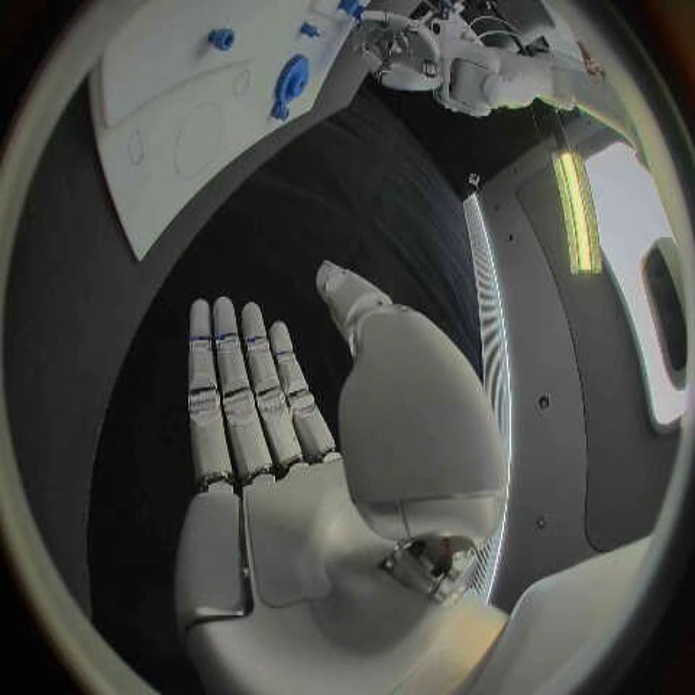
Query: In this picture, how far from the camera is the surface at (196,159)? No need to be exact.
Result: 123 mm
